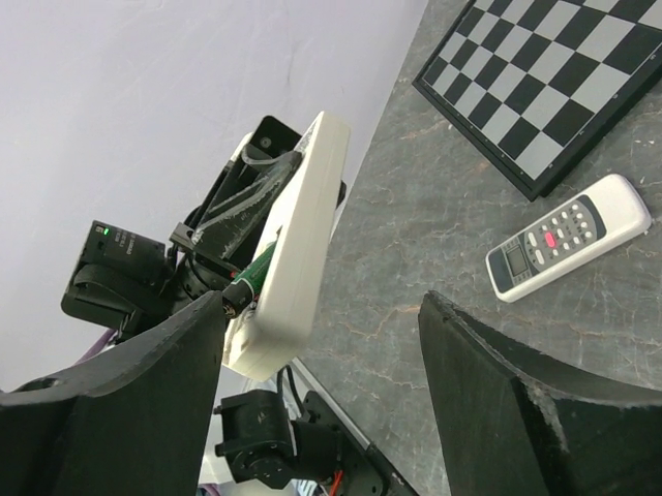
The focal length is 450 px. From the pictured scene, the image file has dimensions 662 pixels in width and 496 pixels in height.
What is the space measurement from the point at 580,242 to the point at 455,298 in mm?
143

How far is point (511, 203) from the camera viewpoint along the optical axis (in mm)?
443

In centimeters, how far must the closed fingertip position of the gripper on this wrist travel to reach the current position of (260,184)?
11.4

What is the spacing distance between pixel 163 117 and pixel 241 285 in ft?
1.918

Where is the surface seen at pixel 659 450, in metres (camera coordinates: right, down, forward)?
(0.035, 0.021, 0.047)

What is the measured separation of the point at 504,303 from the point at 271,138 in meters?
0.255

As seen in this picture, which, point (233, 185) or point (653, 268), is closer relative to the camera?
point (233, 185)

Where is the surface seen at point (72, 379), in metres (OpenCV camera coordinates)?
(-0.045, 0.023, 0.077)

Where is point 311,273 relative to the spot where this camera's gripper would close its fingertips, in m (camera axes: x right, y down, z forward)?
(-0.004, -0.008, 0.006)

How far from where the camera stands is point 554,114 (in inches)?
16.07

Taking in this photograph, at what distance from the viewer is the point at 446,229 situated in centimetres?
51.0

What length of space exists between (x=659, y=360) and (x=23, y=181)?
72.6 cm

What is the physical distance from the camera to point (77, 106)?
24.03 inches

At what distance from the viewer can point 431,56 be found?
61.7cm

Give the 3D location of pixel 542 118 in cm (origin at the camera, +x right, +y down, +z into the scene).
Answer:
(19.8, -12.2, 41.8)

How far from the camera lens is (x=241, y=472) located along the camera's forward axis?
445 millimetres

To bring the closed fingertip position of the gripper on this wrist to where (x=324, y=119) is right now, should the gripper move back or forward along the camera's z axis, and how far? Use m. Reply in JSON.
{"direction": "forward", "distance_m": 0.086}

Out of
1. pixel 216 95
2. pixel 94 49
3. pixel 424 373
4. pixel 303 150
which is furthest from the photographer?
pixel 216 95

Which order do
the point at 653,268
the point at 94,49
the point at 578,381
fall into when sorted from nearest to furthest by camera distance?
the point at 578,381
the point at 653,268
the point at 94,49

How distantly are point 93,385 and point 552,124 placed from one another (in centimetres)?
43.4

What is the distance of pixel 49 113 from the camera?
0.598 m

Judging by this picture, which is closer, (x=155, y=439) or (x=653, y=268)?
(x=155, y=439)

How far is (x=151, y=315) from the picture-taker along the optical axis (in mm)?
322

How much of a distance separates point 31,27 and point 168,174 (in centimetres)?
24.7

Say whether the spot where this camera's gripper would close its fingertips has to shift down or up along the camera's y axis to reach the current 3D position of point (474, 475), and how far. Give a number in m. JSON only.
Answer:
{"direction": "down", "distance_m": 0.031}

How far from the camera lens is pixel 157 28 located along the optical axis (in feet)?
2.074

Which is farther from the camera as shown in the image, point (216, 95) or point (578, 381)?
point (216, 95)
